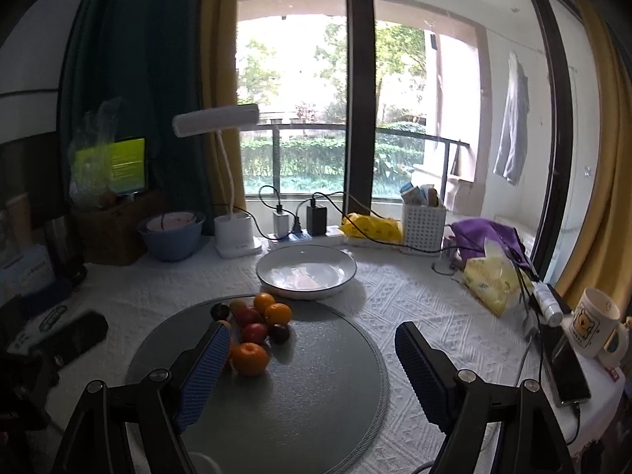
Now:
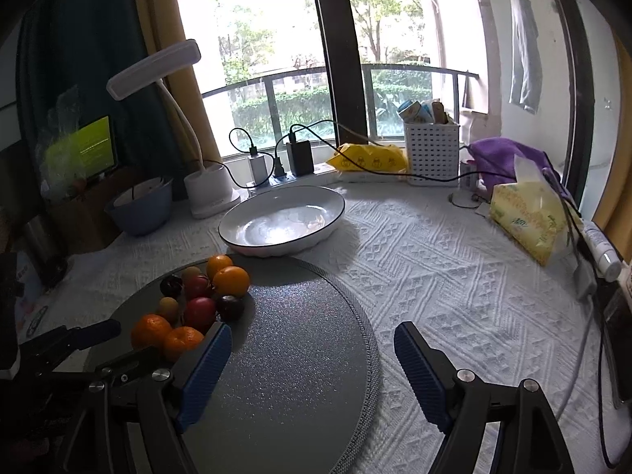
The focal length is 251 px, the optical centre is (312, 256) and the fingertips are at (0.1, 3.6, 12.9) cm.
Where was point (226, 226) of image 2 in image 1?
[262, 270]
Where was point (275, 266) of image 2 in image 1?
[305, 307]
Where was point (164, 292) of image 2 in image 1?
[214, 316]
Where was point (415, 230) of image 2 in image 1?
[405, 290]
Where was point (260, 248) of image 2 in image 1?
[293, 292]
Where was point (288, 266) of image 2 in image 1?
[315, 308]
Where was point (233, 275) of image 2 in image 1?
[282, 310]
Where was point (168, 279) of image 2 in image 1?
[219, 306]
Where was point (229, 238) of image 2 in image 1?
[266, 280]
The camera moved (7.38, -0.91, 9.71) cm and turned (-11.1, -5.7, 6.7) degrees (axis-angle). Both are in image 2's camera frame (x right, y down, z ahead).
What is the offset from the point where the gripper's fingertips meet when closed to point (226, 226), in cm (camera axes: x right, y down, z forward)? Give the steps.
In image 1: (262, 270)
Lens distortion: small
Without the rotation = (262, 270) rotated by (11.1, 5.7, -6.7) degrees = (286, 226)
Parallax in x = 286 - 226 = 60 px
Pixels from centre = 286 - 312 = -26 px
Depth = (focal length · move right - pixels from centre · move ahead) / parallax = (251 · 7.38 - (-26) · 9.71) / 60 = (1852.38 - (-252.46)) / 60 = 2104.84 / 60 = 35.1 cm
Right of the camera ≈ -12.5 cm
Down from the camera ≈ -4.3 cm
Offset = (right, down, depth) - fingertips = (-12.5, -4.3, 35.1) - (0.1, 3.6, 12.9) = (-12.6, -7.9, 22.2) cm
Between the fingers? no
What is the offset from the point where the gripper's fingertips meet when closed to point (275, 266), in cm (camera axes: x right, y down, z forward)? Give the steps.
In image 1: (305, 307)
Lens distortion: small
Without the rotation = (305, 307) rotated by (11.1, 5.7, -6.7) degrees = (333, 257)
Parallax in x = 333 - 275 = 58 px
Pixels from centre = 333 - 312 = 21 px
Depth = (focal length · move right - pixels from centre · move ahead) / parallax = (251 · 7.38 - 21 · 9.71) / 58 = (1852.38 - 203.91) / 58 = 1648.47 / 58 = 28.4 cm
Right of the camera = (x - centre x) · depth / focal length = (275 - 312) · 28.4 / 251 = -4.2 cm
Down from the camera = (y - centre y) · depth / focal length = (266 - 256) · 28.4 / 251 = 1.1 cm
Offset = (right, down, depth) - fingertips = (-4.2, 1.1, 28.4) - (0.1, 3.6, 12.9) = (-4.3, -2.5, 15.5) cm
Between the fingers? no
